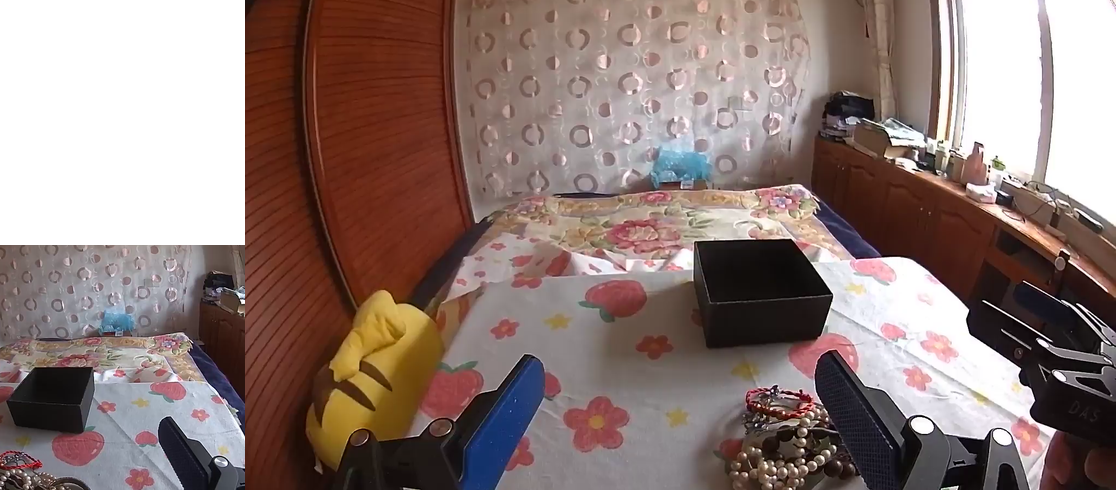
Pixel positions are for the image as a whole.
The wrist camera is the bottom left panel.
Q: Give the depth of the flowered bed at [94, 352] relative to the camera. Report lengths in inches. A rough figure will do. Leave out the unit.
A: 52
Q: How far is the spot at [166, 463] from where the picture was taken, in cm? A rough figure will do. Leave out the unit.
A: 25
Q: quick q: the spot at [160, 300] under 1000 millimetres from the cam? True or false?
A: False.
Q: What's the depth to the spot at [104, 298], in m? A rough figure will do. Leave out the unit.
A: 2.06
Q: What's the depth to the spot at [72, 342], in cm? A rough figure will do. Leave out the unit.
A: 147
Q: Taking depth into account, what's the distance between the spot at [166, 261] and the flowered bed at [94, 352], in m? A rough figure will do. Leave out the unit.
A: 1.34
